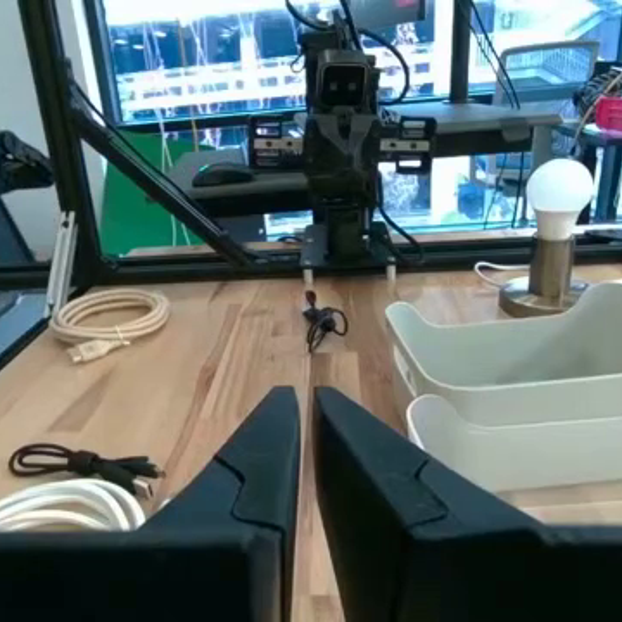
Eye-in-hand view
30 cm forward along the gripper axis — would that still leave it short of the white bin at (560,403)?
No.
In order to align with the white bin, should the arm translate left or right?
Right.
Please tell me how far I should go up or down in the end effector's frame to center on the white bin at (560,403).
Down by 10.4 cm.
